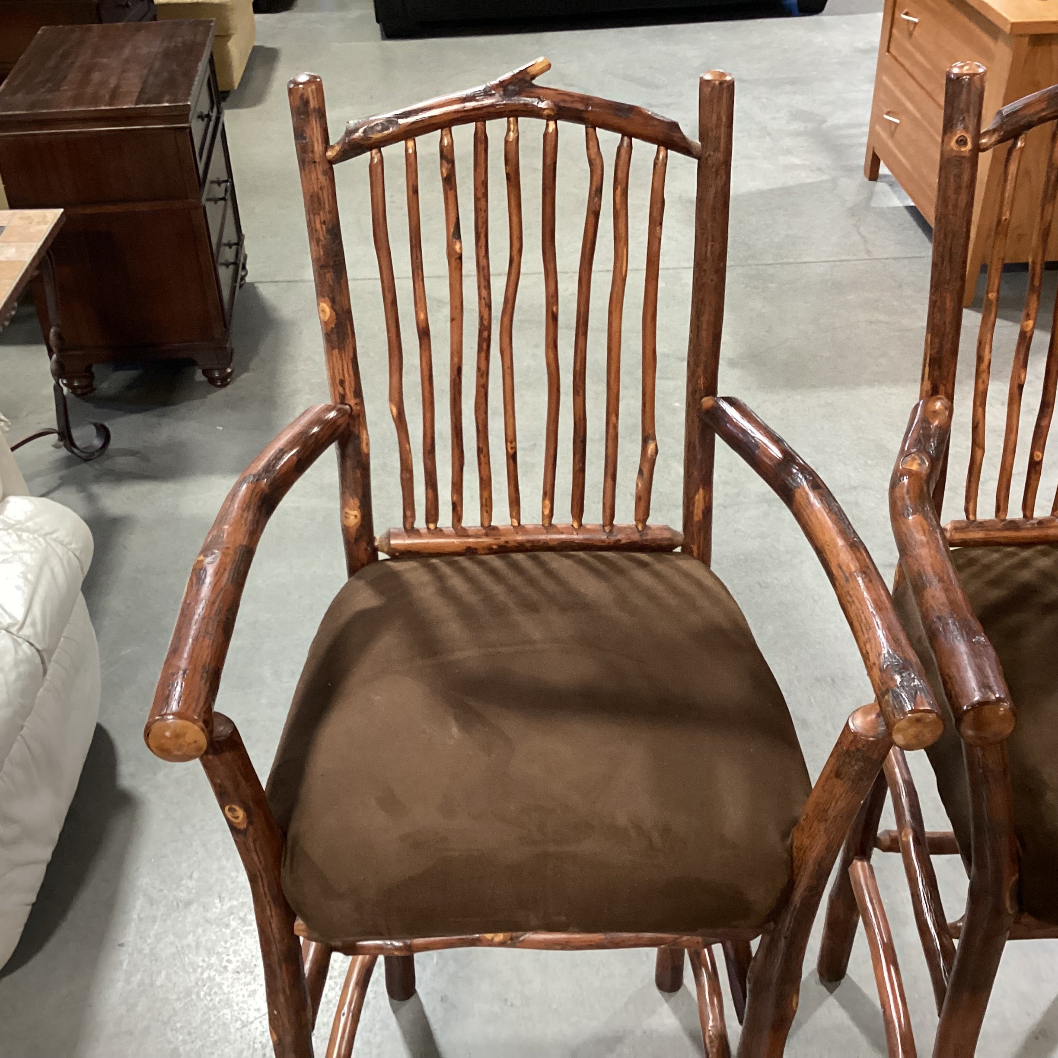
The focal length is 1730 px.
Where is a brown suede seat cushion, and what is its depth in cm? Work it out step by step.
Pixel: (534, 751)
Edge pixels: (276, 760), (797, 747)
Span in the image = sqrt((797 - 276)^2 + (760 - 747)^2) = 521 px
True span ≈ 53.1 cm
Distance from the camera = focal length * true span / span in the image = 1730 * 53.1 / 521 = 176.3 cm
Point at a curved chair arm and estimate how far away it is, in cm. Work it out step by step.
Pixel: (227, 585)
Edge pixels: (157, 753), (319, 404)
Span in the image = sqrt((319 - 157)^2 + (753 - 404)^2) = 385 px
True span ≈ 37.5 cm
Distance from the camera = focal length * true span / span in the image = 1730 * 37.5 / 385 = 168.5 cm
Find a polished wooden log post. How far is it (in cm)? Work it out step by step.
Pixel: (334, 314)
Edge pixels: (305, 73), (364, 564)
Span in the image = sqrt((364 - 305)^2 + (564 - 73)^2) = 495 px
True span ≈ 55.6 cm
Distance from the camera = focal length * true span / span in the image = 1730 * 55.6 / 495 = 194.3 cm
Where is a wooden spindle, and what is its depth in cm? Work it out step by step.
Pixel: (509, 314)
Edge pixels: (512, 117), (512, 524)
Span in the image = 524 - 117 = 407 px
True span ≈ 47.1 cm
Distance from the camera = focal length * true span / span in the image = 1730 * 47.1 / 407 = 200.2 cm
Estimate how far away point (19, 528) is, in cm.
243.9
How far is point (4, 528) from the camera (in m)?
2.426
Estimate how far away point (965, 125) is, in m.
1.866
